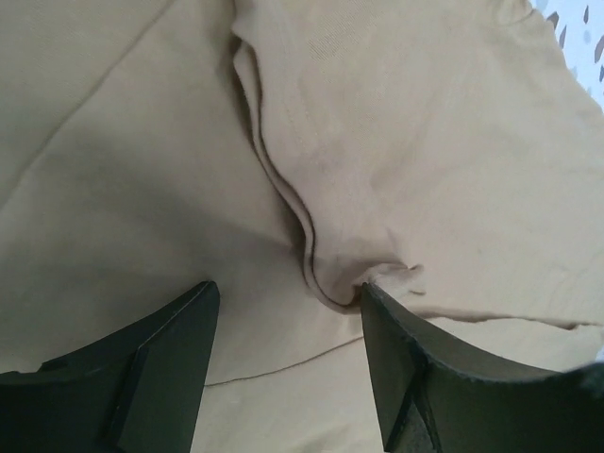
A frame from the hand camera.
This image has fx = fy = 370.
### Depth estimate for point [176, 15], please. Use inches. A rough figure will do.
5 inches

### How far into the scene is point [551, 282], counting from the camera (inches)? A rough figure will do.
13 inches

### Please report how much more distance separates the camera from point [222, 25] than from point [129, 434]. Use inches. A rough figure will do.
2 inches

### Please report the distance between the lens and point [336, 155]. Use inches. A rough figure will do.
7 inches

